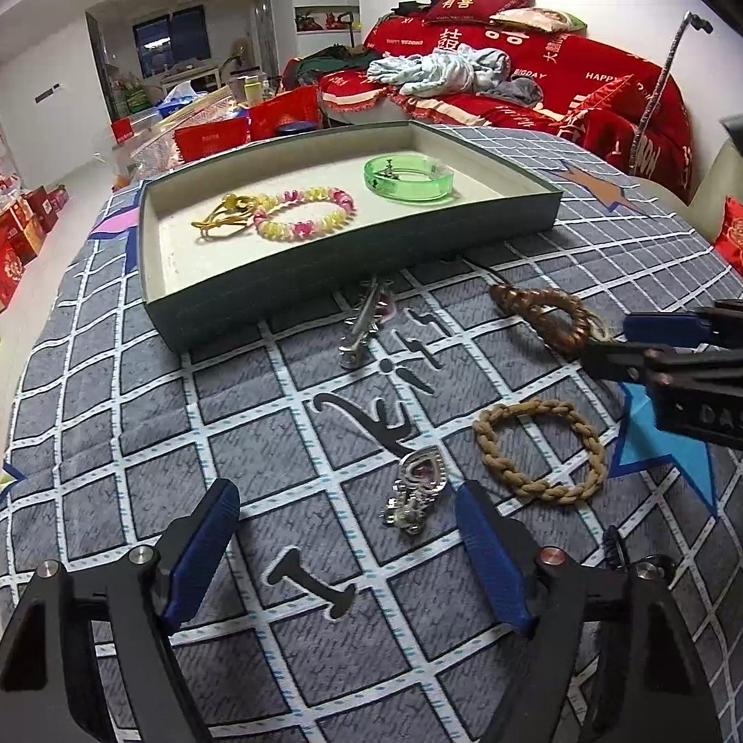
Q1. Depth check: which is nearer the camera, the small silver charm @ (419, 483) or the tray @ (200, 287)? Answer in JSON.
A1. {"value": "small silver charm"}

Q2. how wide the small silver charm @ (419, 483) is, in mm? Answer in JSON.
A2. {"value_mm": 16}

